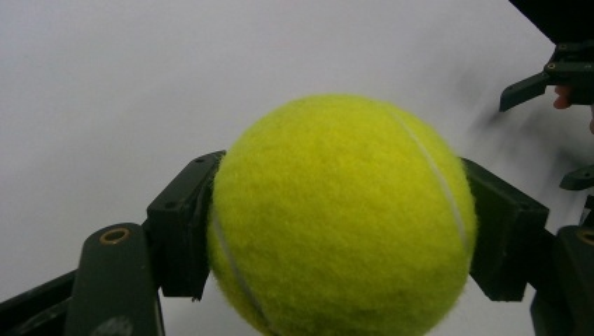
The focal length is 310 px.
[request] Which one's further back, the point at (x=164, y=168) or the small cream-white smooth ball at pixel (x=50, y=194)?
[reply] Not in the image.
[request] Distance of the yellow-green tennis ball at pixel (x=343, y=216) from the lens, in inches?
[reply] About 2.0 inches.
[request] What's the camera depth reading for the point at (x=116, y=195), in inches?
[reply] About 7.3 inches.
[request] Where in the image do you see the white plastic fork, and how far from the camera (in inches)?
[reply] Not in view.
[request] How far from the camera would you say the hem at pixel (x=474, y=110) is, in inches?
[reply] No hem in view.
